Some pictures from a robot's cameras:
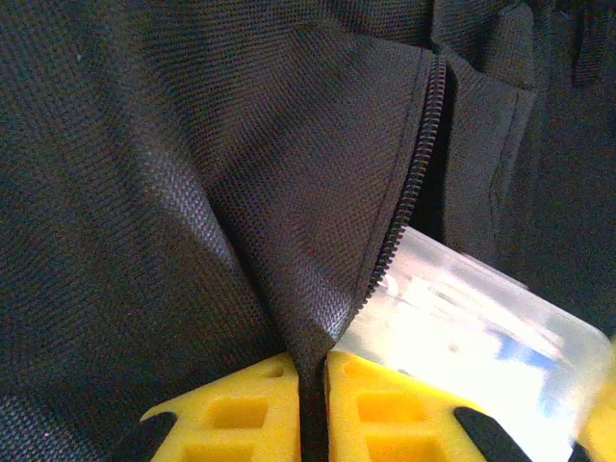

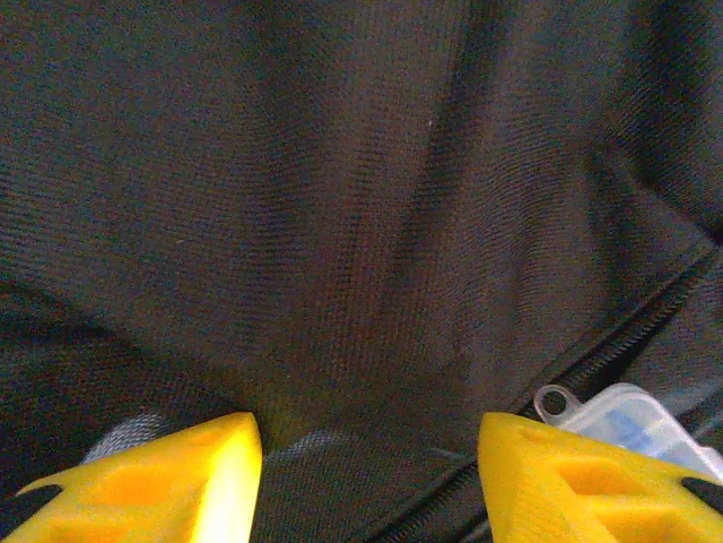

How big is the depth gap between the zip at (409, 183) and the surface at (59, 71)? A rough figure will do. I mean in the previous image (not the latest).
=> about 30 mm
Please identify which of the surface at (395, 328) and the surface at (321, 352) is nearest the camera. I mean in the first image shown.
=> the surface at (321, 352)
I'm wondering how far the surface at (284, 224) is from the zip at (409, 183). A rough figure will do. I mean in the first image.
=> about 33 mm
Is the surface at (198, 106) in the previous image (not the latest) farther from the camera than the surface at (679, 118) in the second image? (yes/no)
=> no
